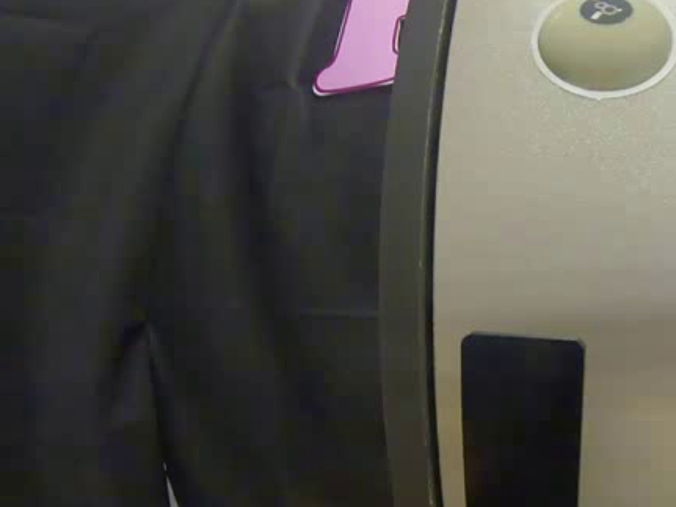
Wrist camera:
- Any idea how far point column 236, row 369 is from point column 523, row 465? Give it in inches. Format: JSON
- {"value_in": 24.7}
- Please compare point column 523, row 465 and point column 359, row 459 and say which is nearer to the camera. Format: JSON
- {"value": "point column 523, row 465"}
- which is deeper point column 659, row 488 or point column 316, row 446
Format: JSON
- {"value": "point column 316, row 446"}
- Can you tell me whether point column 436, row 353 or point column 236, row 369 is closer to the camera? Format: JSON
- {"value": "point column 436, row 353"}
